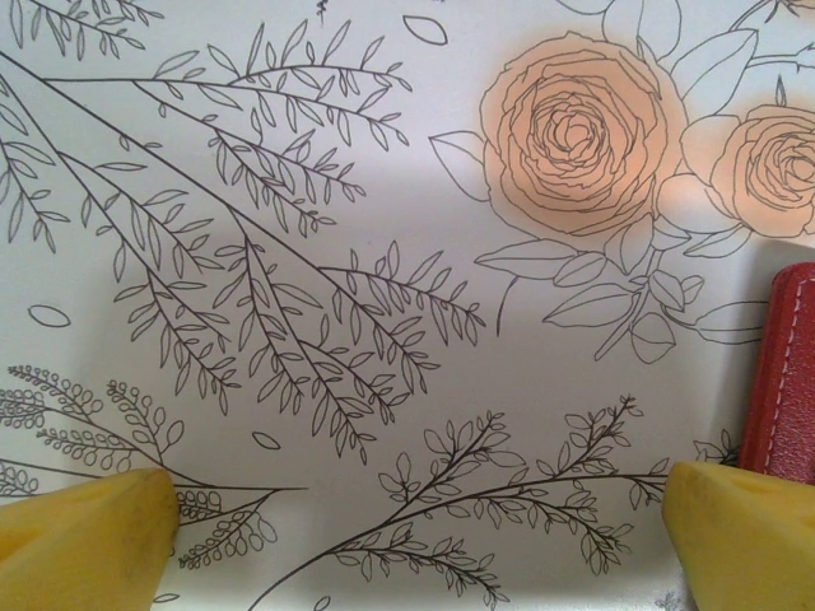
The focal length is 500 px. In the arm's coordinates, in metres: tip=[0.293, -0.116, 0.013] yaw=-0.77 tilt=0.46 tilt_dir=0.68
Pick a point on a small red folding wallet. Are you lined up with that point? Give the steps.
Small red folding wallet: pixel (779, 432)
Going straight down, the gripper lands at: (420, 483)
Gap right in the image ~ 0.065 m
Gap up in the image ~ 0.010 m
Image right, in the arm's axes = (cos(yaw), sin(yaw)) = (cos(-0.77), sin(-0.77)) = (0.718, -0.696)
Image up, in the arm's axes = (-sin(yaw), cos(yaw)) = (0.696, 0.718)
Move = gap right * image right + gap up * image up = 0.065 * (0.718, -0.696) + 0.010 * (0.696, 0.718) = (0.054, -0.038) m
New position = tip + move = (0.293, -0.116) + (0.054, -0.038) = (0.347, -0.154) m
Distance to move = sqrt(0.054**2 + (-0.038)**2) = 0.066 m
Lined up (within 0.02 m)? 0.066 >= 0.02, so no
